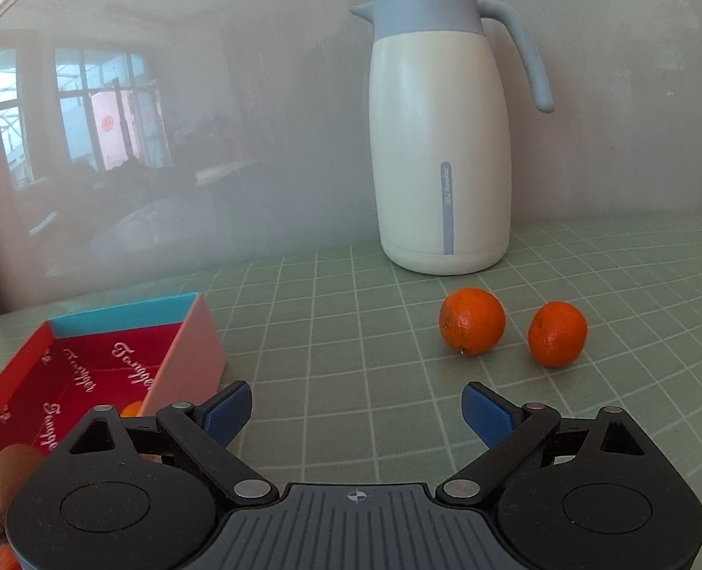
Check which of the surface at x=185, y=460 and the surface at x=602, y=50 is farther from the camera.
=> surface at x=602, y=50
Is the surface at x=380, y=123 at a shallower depth than the surface at x=612, y=166? (yes/no)
=> Yes
What depth would a depth sensor at the camera report for the surface at x=447, y=174 in cm? Roughly is fine. Number only.
=> 26
So is the surface at x=120, y=316 further from the camera than 10 cm, would you say? (yes/no)
=> Yes
the surface at x=411, y=50 further than 40 cm from cam
(yes/no)
=> No
Between the surface at x=602, y=50 and the surface at x=380, y=123, how far is it in cm? Roughly is fine. Number only.
=> 35
